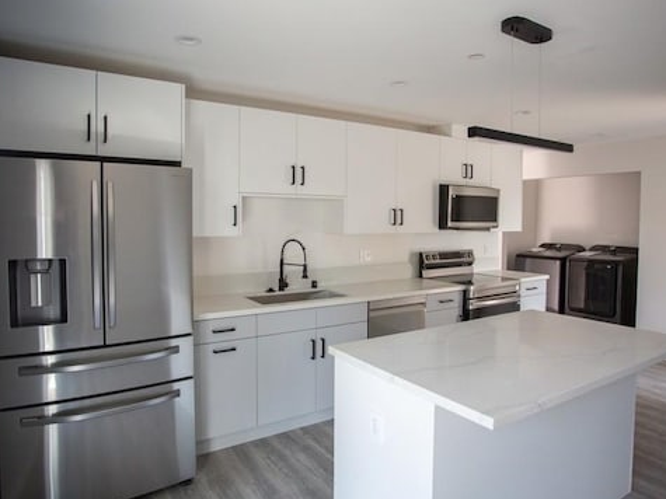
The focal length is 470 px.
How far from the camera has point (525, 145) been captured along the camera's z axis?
245cm

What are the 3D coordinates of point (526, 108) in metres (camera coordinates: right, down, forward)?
(1.56, -1.14, 3.81)

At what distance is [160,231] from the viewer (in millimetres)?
2431

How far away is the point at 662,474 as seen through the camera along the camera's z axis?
2.75 meters

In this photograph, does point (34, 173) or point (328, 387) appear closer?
point (34, 173)

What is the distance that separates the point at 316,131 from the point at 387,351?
200 centimetres

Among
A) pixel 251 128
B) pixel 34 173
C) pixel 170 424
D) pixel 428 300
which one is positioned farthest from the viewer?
pixel 428 300

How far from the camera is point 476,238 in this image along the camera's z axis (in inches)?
199

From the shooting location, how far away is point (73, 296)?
2.24 metres

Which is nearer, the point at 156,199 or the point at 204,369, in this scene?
the point at 156,199

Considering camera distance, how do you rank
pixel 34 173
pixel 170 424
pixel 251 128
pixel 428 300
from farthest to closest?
1. pixel 428 300
2. pixel 251 128
3. pixel 170 424
4. pixel 34 173

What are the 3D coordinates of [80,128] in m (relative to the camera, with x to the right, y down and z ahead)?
(-1.34, -0.64, 2.47)

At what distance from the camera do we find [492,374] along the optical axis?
1.75m

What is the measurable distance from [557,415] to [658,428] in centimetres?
191

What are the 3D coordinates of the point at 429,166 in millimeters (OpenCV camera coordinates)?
(856, -742, 4197)

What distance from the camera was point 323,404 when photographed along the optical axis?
334 cm

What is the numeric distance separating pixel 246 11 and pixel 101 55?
105cm

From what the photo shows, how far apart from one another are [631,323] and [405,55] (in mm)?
4678

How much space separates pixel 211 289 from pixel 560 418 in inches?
91.7

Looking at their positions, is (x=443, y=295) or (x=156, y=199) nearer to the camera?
(x=156, y=199)

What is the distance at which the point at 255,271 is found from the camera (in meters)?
3.59

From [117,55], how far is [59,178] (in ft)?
2.83

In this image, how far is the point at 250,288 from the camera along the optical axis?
11.7 feet
